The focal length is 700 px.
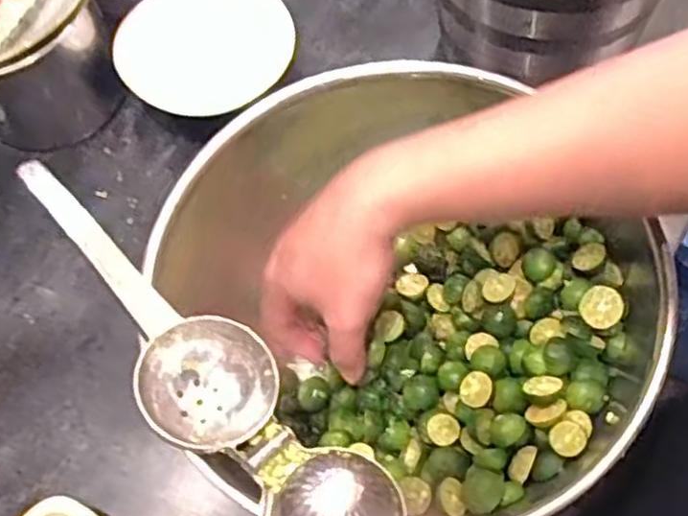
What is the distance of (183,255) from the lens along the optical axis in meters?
0.584

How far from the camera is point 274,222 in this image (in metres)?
0.588

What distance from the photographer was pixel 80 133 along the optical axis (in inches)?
25.81

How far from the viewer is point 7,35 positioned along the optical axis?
1.833ft

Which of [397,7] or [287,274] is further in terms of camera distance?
[397,7]

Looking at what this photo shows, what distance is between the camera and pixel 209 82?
596 mm

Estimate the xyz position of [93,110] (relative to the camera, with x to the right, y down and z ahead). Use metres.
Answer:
(-0.220, -0.129, 0.649)

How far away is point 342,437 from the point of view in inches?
18.74

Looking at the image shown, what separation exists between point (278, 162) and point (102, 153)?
0.588 feet

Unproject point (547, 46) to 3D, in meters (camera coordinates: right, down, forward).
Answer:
(0.154, -0.159, 0.530)

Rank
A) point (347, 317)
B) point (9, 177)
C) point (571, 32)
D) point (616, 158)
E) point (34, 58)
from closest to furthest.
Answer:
point (616, 158), point (347, 317), point (571, 32), point (34, 58), point (9, 177)

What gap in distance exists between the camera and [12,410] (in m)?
0.547

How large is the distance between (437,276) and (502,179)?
0.188 meters

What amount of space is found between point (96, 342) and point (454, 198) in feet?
1.083

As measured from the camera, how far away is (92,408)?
54.3 cm

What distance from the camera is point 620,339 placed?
450 mm

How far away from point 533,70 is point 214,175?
0.266 m

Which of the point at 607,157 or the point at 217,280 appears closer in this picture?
the point at 607,157

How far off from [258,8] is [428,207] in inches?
12.85

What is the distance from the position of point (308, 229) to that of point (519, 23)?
23.8 centimetres

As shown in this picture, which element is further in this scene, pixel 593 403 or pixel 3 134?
pixel 3 134

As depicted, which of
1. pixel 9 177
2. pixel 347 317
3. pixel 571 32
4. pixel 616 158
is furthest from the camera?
pixel 9 177

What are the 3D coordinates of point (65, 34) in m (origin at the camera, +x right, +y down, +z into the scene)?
(-0.224, -0.180, 0.602)
